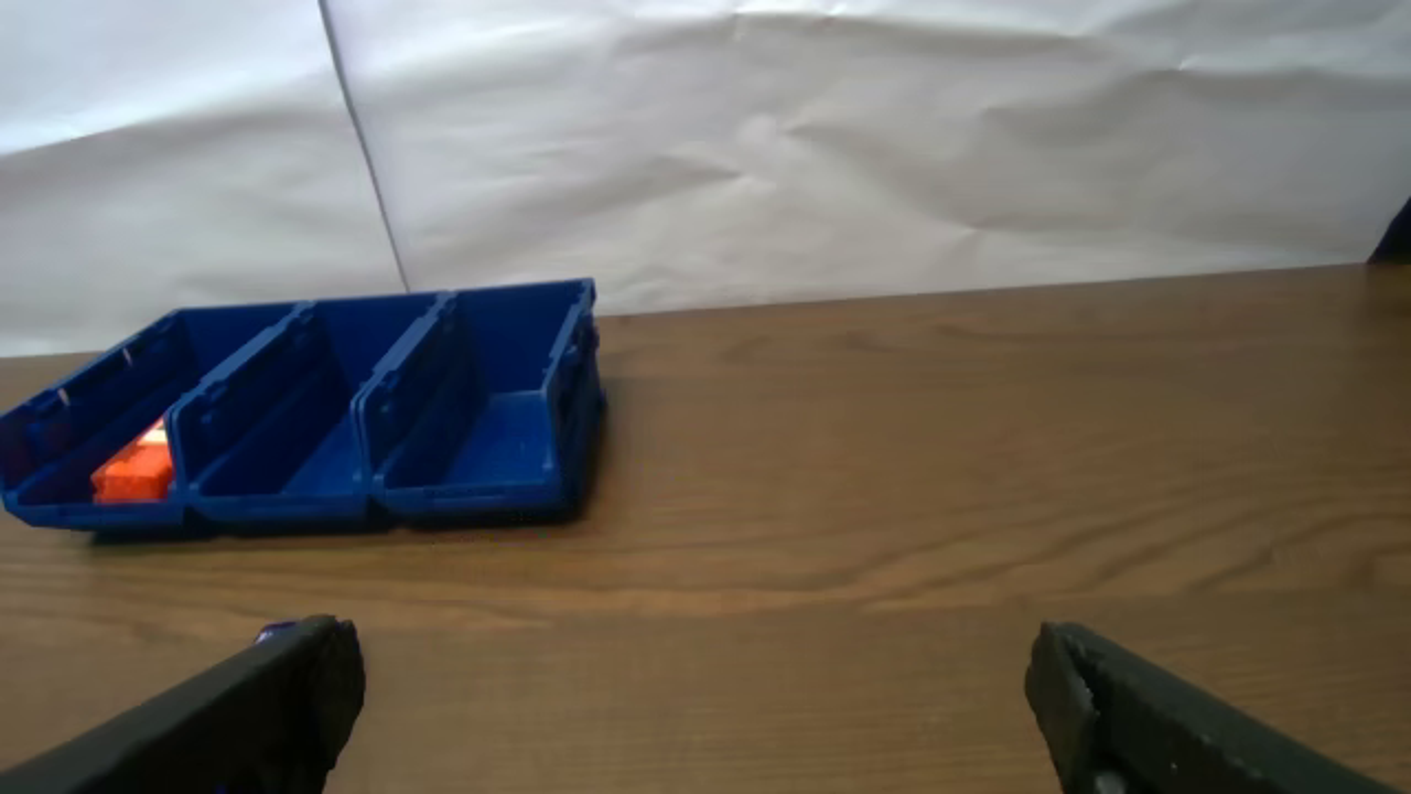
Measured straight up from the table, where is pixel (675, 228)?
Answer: about 76 mm
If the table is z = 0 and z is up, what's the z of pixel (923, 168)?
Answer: about 109 mm
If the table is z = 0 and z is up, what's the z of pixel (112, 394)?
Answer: about 62 mm
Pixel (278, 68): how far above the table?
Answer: about 213 mm
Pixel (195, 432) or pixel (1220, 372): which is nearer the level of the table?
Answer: pixel (1220, 372)
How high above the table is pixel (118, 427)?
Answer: about 44 mm
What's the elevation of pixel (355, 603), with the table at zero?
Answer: about 0 mm
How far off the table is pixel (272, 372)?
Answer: about 64 mm
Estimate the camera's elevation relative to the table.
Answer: about 248 mm
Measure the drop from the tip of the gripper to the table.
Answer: about 171 mm
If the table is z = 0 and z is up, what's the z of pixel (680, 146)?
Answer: about 138 mm
